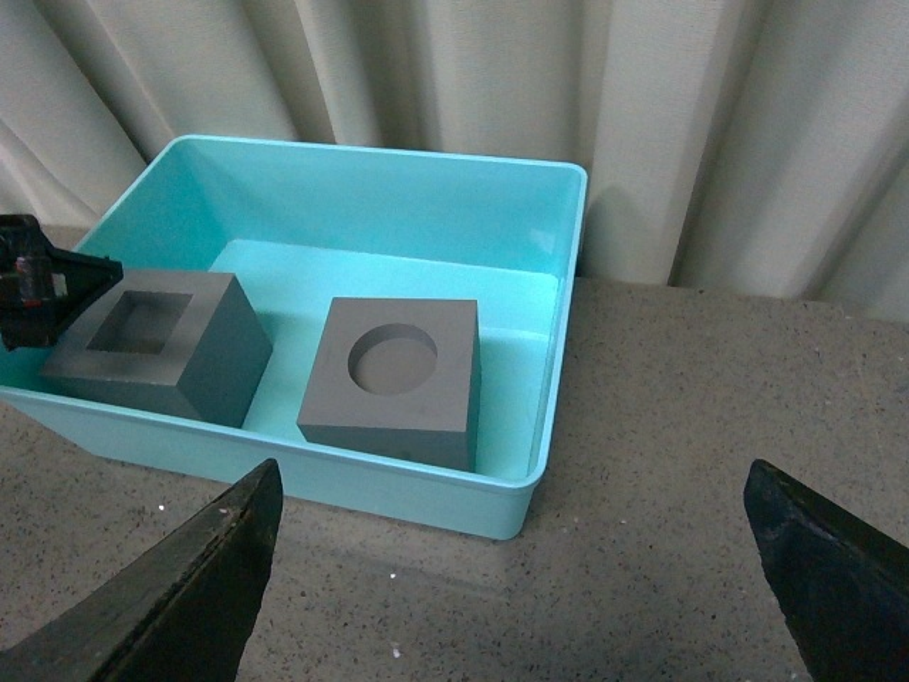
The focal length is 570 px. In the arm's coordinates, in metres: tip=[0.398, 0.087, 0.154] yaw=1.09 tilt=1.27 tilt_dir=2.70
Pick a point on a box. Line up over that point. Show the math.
Box: pixel (426, 490)
Going straight down, the gripper lands: below the picture
Offset right in the picture ≈ -0.037 m
Offset up in the picture ≈ 0.084 m
Picture right, in the arm's axes = (cos(yaw), sin(yaw)) = (cos(1.09), sin(1.09)) = (0.462, 0.887)
Picture up, in the arm's axes = (-sin(yaw), cos(yaw)) = (-0.887, 0.462)
Move = offset right × picture right + offset up × picture up = -0.037 × (0.462, 0.887) + 0.084 × (-0.887, 0.462) = (-0.092, 0.006) m
Goal = tip + move = (0.398, 0.087) + (-0.092, 0.006) = (0.306, 0.093) m
Distance to move = √((-0.092)² + 0.006²) = 0.092 m
Lined up before moving (within 0.02 m)? 0.092 ≥ 0.02, so no
